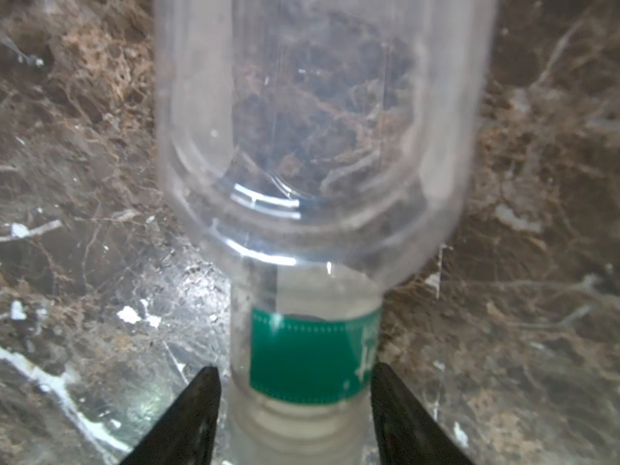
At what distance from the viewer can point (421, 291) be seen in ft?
0.323

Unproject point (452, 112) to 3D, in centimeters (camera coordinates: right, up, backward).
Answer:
(4.6, 3.7, -8.8)

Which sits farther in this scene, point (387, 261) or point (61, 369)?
point (61, 369)

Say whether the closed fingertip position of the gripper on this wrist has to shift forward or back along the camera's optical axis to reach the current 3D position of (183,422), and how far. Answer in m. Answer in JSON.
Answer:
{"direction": "back", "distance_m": 0.028}

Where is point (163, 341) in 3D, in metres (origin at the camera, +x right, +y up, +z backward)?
(-0.067, -0.046, -0.114)

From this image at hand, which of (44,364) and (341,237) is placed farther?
(44,364)

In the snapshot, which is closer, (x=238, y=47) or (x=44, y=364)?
(x=238, y=47)

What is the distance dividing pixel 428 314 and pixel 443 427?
4.5 centimetres

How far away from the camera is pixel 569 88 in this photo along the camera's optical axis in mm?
84

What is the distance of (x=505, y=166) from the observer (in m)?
0.089

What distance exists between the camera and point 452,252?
95 mm

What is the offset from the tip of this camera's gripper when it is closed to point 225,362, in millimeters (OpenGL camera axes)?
(-31, -4, -18)

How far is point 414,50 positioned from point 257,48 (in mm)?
53

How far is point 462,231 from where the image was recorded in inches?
3.69

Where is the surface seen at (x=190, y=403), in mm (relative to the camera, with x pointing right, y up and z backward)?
(-34, -45, -72)

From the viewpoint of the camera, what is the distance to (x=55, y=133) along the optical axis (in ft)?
0.339

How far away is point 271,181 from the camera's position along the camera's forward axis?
9.7 centimetres

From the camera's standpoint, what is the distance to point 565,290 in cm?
9.3

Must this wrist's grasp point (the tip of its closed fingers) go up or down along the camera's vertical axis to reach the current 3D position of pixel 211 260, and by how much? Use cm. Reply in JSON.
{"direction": "up", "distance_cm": 3.9}

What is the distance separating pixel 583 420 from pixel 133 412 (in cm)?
18.8

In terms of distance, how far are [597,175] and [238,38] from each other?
0.125 meters

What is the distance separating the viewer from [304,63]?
0.090 metres

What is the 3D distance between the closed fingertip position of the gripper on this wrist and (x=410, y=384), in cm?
4.7

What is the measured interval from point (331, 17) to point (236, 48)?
0.034 meters
